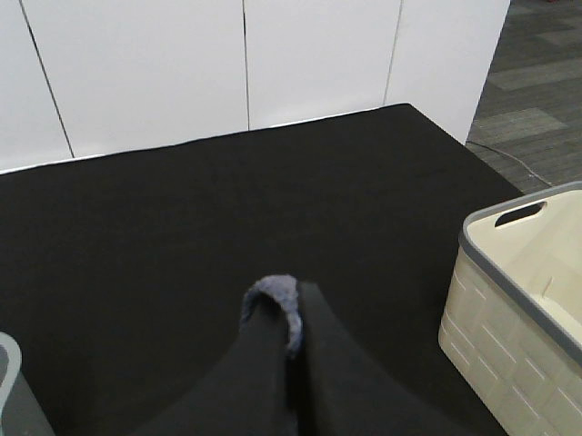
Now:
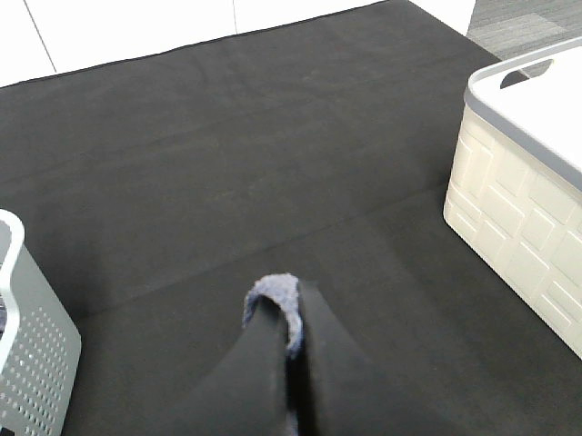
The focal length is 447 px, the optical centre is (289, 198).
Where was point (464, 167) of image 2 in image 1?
[458, 301]
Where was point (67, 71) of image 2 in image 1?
[84, 158]
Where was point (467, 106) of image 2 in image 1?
[462, 249]
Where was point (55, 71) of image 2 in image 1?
[72, 156]
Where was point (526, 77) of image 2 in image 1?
[521, 216]
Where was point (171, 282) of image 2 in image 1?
[159, 397]
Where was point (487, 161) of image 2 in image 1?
[480, 301]
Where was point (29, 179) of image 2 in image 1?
[33, 270]
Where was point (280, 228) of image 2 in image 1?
hidden
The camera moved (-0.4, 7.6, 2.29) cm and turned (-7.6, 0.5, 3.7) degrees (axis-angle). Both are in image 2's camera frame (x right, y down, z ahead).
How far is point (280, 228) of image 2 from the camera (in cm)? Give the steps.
In image 1: hidden, so can't triangulate
Depth by eye ≈ 63.2 cm
